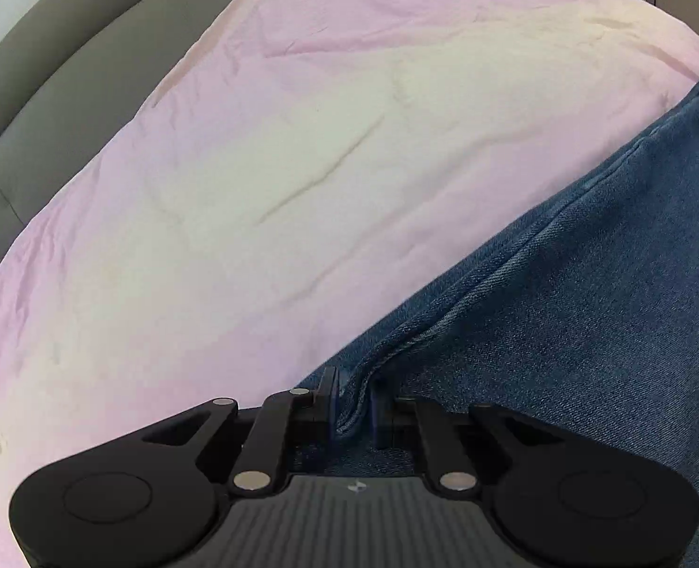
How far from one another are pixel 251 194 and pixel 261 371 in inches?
6.44

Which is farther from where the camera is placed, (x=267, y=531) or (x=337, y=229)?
(x=337, y=229)

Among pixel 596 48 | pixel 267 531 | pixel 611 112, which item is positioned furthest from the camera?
pixel 596 48

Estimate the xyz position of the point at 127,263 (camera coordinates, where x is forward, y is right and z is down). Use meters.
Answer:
(0.313, -0.232, -0.023)

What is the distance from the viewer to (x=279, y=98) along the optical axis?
1.235ft

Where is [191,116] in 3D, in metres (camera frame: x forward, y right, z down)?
(0.431, -0.231, -0.246)

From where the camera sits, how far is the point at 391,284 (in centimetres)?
21.0

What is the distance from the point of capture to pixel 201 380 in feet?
0.711

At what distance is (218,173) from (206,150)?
0.203 feet

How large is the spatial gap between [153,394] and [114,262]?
184 mm

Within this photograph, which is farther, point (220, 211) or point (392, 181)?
point (220, 211)

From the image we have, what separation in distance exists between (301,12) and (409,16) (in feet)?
0.631

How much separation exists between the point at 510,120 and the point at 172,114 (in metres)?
0.481

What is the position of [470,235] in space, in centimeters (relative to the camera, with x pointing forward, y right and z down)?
(20.9, 7.5, -3.1)

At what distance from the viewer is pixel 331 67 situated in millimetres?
381

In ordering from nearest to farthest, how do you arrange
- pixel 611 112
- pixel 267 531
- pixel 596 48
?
1. pixel 267 531
2. pixel 611 112
3. pixel 596 48

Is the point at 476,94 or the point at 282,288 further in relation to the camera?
the point at 476,94

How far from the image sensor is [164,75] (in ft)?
1.943

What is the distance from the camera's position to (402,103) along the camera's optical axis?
0.978ft

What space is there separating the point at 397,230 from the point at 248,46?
50.3 cm

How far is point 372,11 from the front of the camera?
414 millimetres

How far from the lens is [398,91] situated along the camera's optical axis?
31.0cm

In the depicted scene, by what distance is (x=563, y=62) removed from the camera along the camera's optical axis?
0.898 ft
